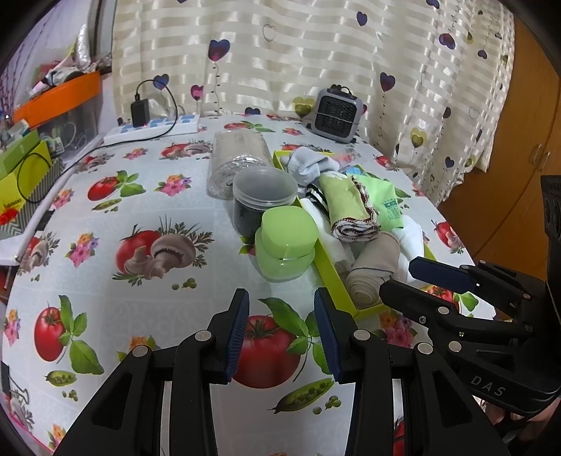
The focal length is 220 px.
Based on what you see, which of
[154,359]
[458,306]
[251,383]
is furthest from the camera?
[458,306]

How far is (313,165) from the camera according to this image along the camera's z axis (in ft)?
0.917

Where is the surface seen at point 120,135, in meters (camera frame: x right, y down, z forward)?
(-0.385, -0.249, 0.373)

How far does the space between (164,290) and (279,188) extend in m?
0.158

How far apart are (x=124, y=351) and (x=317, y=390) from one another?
173mm

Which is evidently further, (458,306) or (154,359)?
(458,306)

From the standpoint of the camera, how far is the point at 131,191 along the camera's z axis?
0.273 meters

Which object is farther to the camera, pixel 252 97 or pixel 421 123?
pixel 421 123

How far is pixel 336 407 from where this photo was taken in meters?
0.137

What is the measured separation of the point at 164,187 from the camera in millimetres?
287

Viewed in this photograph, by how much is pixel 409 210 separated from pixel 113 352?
47.3 centimetres

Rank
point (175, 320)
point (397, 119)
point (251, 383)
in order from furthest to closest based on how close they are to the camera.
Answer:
point (397, 119) > point (175, 320) > point (251, 383)

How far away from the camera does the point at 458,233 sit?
781 millimetres

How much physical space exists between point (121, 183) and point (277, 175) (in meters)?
0.269

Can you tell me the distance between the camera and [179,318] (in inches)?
6.75

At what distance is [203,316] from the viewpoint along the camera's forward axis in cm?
17.8

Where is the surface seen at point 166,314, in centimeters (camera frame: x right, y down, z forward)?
(-10.5, 7.0, 17.1)

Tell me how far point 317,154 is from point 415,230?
0.163 meters

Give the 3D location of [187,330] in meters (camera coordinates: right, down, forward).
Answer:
(-0.082, 0.081, 0.166)

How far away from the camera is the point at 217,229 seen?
0.250m

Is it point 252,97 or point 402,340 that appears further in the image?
point 252,97

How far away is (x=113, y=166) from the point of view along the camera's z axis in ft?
1.029

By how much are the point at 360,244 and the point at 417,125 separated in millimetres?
643
